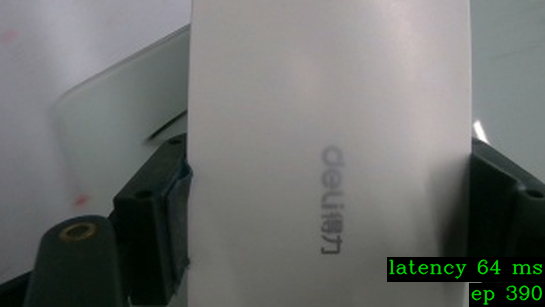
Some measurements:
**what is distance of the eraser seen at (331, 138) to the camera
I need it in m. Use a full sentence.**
The eraser seen at (331, 138) has a depth from the camera of 0.080 metres.

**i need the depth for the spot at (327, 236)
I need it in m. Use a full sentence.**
As far as I can tell, the spot at (327, 236) is 0.081 metres from the camera.

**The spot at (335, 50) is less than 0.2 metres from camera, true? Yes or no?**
Yes.

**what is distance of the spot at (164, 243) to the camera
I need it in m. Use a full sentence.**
The camera sees the spot at (164, 243) at a depth of 0.072 metres.

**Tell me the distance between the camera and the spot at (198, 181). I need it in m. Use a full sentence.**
The distance between the camera and the spot at (198, 181) comes out to 0.082 metres.

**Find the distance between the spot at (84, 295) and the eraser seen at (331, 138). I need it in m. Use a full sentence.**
As the crow flies, the spot at (84, 295) to the eraser seen at (331, 138) is 0.052 metres.

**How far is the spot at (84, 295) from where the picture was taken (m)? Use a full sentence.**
The distance from the camera to the spot at (84, 295) is 0.052 metres.

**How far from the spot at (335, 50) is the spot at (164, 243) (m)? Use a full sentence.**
The Euclidean distance from the spot at (164, 243) to the spot at (335, 50) measures 0.052 metres.

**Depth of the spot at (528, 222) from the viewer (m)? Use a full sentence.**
Seen from the camera, the spot at (528, 222) lies at a depth of 0.066 metres.

